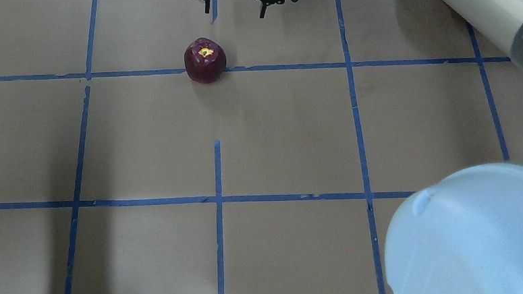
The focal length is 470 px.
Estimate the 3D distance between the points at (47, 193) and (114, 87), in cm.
21.9
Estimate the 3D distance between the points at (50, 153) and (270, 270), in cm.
42.3
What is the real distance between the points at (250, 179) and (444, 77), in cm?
40.1
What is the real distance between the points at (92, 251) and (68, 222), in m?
0.064
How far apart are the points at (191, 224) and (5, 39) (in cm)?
52.0
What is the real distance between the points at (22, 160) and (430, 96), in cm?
73.1
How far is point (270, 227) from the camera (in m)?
0.764
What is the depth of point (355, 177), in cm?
79.2
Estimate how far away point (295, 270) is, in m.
0.736
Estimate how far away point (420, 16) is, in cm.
90.7
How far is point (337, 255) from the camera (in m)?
0.741
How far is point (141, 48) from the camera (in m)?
0.910
